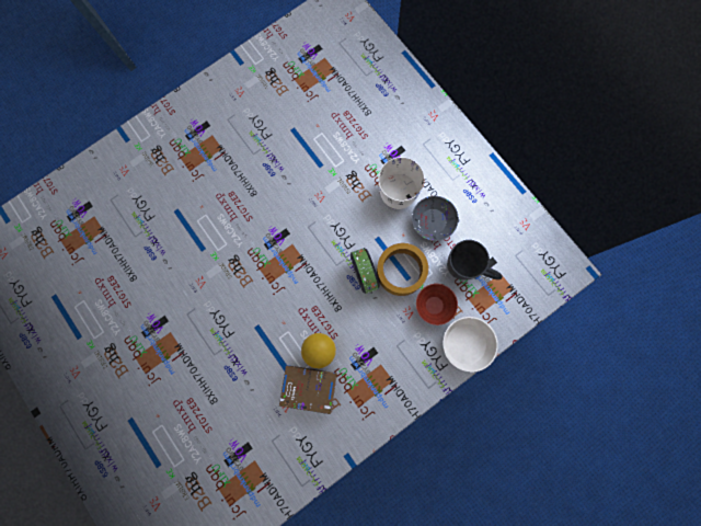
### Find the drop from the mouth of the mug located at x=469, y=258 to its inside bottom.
6cm

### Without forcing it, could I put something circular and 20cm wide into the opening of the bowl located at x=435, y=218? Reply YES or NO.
NO

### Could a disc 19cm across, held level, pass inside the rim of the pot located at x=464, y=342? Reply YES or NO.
NO

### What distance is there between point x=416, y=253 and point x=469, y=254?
12cm

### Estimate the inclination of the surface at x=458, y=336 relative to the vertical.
90 degrees

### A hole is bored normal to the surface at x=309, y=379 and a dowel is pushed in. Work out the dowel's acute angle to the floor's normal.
0 degrees

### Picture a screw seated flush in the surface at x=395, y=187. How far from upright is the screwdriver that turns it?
0 degrees

